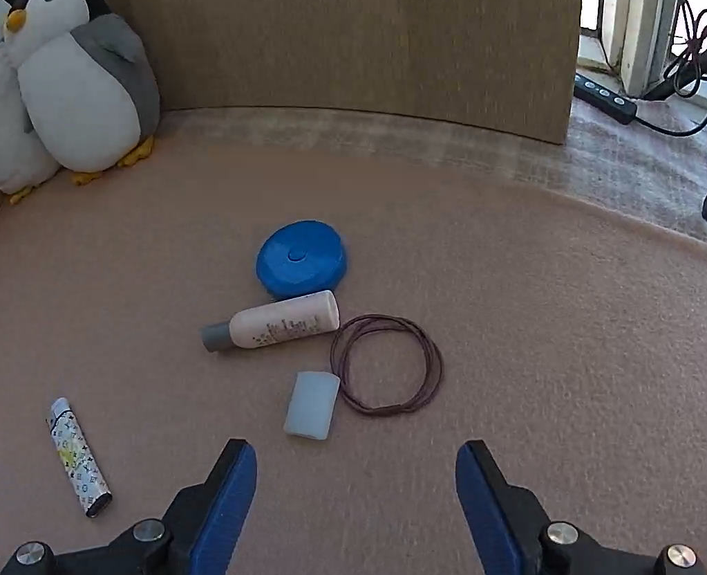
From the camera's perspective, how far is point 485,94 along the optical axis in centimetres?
26.0

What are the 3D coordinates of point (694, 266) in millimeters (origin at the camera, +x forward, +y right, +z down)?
(190, 198, -19)

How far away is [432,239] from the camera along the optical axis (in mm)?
236

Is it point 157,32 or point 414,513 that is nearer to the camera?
point 414,513

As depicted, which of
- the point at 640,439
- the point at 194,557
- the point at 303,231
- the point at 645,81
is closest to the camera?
the point at 194,557

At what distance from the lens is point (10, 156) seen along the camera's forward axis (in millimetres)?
351

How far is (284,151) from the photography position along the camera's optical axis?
31.1 centimetres

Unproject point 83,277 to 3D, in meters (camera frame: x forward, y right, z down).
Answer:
(0.292, -0.214, -0.014)

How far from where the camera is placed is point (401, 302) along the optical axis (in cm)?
21.8

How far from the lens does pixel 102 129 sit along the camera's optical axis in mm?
320

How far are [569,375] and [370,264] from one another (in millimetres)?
119

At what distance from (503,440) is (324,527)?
0.088m

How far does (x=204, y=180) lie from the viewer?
31.5cm

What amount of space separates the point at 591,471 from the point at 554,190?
6.43 inches

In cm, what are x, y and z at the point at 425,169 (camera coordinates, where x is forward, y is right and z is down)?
(26.7, 4.6, -7.7)

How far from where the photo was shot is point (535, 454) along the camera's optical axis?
16.3 centimetres

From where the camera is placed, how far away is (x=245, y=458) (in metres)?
0.099

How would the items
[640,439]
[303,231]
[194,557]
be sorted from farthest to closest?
[303,231]
[640,439]
[194,557]

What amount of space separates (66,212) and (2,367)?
0.167 meters

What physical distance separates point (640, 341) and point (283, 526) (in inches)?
7.68

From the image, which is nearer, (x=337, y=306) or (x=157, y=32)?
(x=337, y=306)

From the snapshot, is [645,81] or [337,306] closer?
[337,306]

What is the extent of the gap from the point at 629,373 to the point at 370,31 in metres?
0.266
